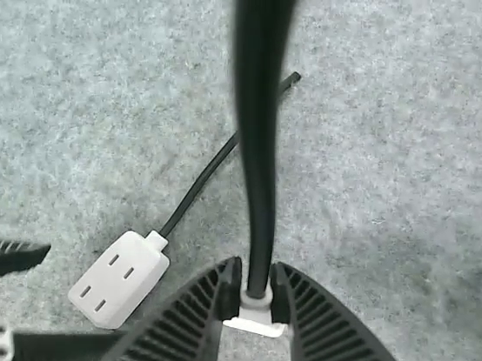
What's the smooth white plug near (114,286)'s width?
33 millimetres
